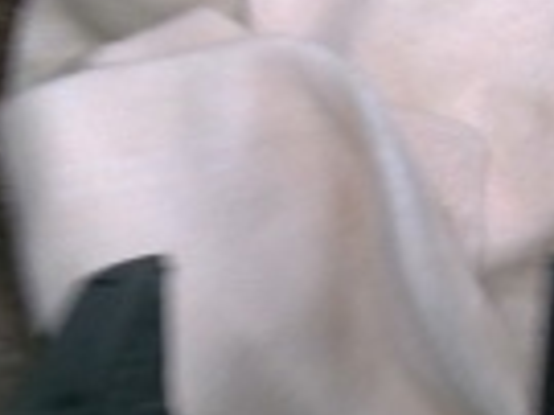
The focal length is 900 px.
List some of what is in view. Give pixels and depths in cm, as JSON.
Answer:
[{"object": "peach cloth", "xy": [396, 191], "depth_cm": 13.2}]

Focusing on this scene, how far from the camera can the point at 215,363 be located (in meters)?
0.14

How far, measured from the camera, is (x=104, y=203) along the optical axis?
0.14 m

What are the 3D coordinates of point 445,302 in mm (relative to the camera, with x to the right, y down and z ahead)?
(26, 15, 138)

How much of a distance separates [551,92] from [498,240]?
2.6 centimetres

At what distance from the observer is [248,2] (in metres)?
0.17

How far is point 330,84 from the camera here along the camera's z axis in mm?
145

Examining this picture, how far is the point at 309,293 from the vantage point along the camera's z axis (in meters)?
0.15

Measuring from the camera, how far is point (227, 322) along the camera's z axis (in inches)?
5.66

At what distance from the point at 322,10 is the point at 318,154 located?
30 millimetres

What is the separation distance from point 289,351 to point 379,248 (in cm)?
2.3

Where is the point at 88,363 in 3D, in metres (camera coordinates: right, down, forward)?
(-0.017, 0.014, 0.078)

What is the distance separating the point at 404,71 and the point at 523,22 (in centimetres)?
2.1

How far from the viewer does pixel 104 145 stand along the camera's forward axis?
0.15 metres

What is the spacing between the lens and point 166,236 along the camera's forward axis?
0.473 feet
